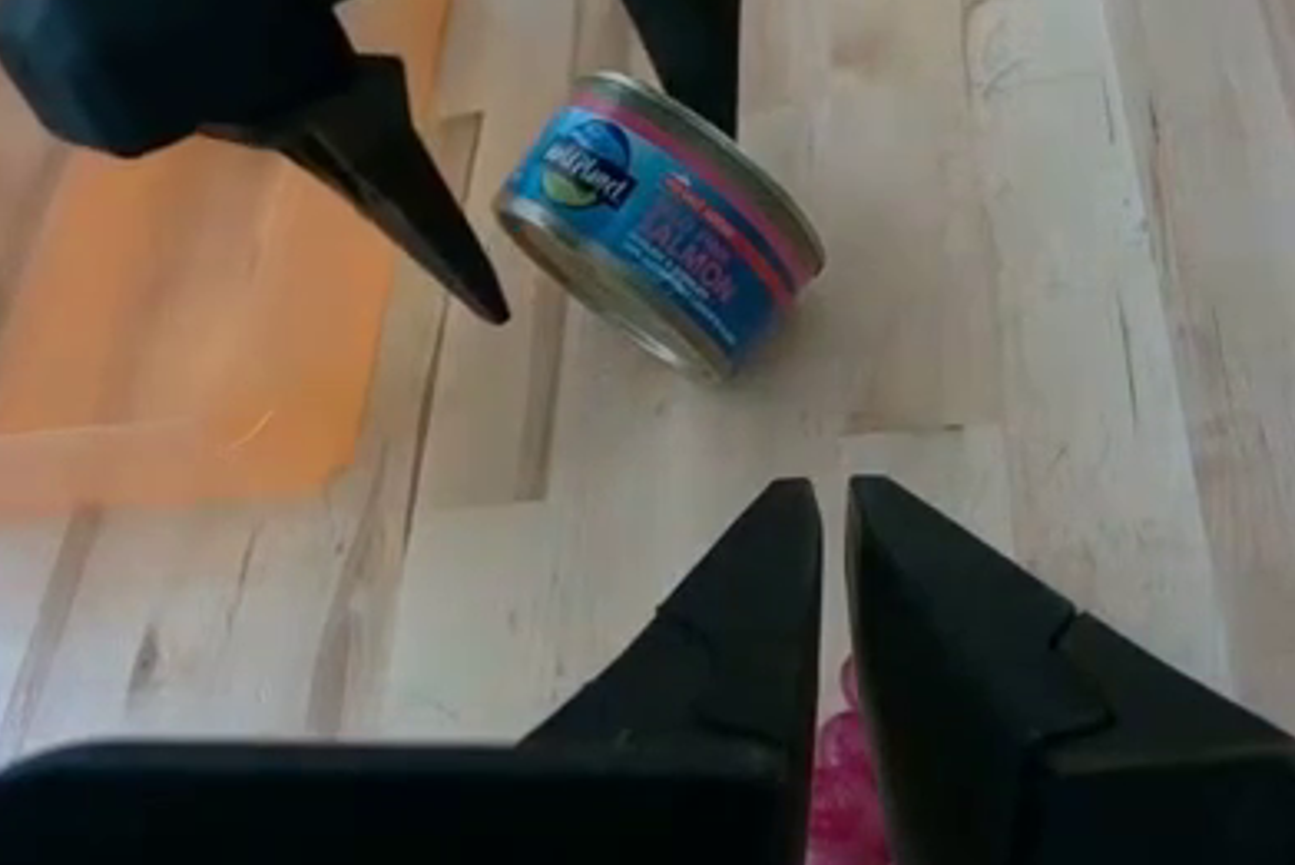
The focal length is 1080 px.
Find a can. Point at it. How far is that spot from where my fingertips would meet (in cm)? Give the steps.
Where the fingertips would meet: pixel (834, 516), depth ≈ 11.0 cm
Can: pixel (664, 230), depth ≈ 25.7 cm
Ahead = object depth - fingertip depth = 25.7 - 11.0 = 14.7 cm
Right of the fingertips ≈ -2.7 cm
Down from the fingertips ≈ -4.2 cm
Total distance = √(ahead² + right² + down²) = √(14.7² + (-2.7)² + (-4.2)²) = 15.5 cm
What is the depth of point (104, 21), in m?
0.163
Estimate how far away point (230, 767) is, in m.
0.035
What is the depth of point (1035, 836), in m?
0.059
